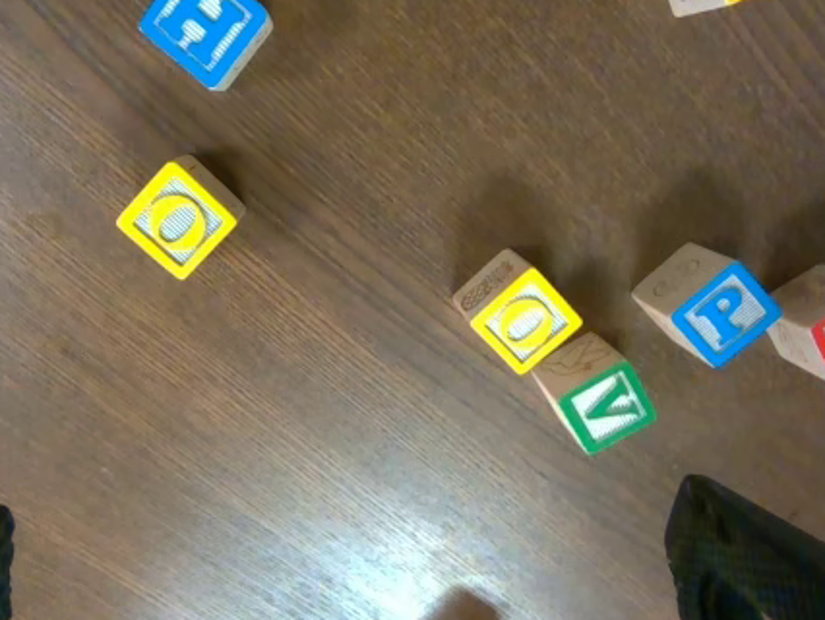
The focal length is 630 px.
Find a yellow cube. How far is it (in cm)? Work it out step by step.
Position in the image: (179, 217)
Opposite edges: (147, 184), (215, 247)
Apparent size = sqrt((215 - 147)^2 + (247 - 184)^2) = 93 px
Actual size ≈ 3.1 cm
Depth = focal length * actual size / apparent size = 630 * 3.1 / 93 = 21.0 cm
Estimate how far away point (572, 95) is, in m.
0.230
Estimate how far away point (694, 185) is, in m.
0.240
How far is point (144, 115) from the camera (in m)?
0.231
